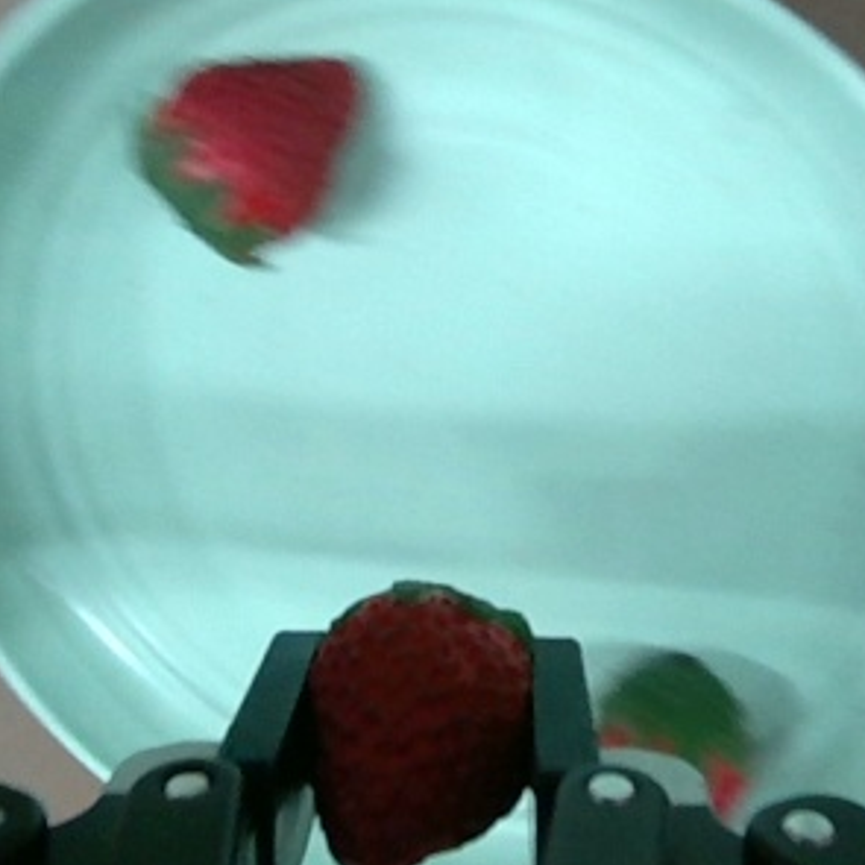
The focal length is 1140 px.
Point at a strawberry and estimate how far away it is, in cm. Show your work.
Position in the image: (417, 670)
Endpoints: (420, 584), (420, 860)
Size in the image = 860 - 584 = 276 px
Physical size: about 3.2 cm
Distance = focal length * physical size / size in the image = 1140 * 3.2 / 276 = 13.2 cm
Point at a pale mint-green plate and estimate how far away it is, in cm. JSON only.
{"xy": [646, 347], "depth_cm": 19.4}
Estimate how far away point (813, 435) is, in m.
0.192
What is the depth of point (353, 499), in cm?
21.9
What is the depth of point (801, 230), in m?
0.178
